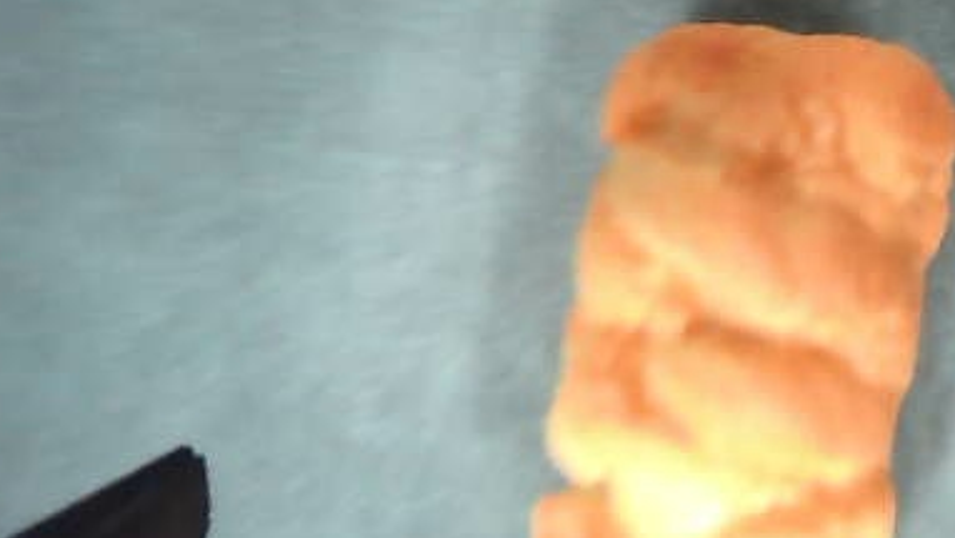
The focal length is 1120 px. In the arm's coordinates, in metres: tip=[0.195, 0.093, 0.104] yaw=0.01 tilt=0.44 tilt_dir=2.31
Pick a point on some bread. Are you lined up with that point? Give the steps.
Bread: at (736, 366)
Where the gripper would land: (712, 402)
Offset right in the picture ~ 0.003 m
Offset up in the picture ~ 0.005 m
Picture right, in the arm's axes = (cos(yaw), sin(yaw)) = (cos(0.01), sin(0.01)) = (1.000, 0.010)
Picture up, in the arm's axes = (-sin(yaw), cos(yaw)) = (-0.010, 1.000)
Move = offset right * picture right + offset up * picture up = 0.003 * (1.000, 0.010) + 0.005 * (-0.010, 1.000) = (0.003, 0.005) m
Goal = tip + move = (0.195, 0.093) + (0.003, 0.005) = (0.198, 0.098) m
Length of the move = sqrt(0.003**2 + 0.005**2) = 0.006 m
Lined up (within 0.02 m)? 0.006 < 0.02, so yes
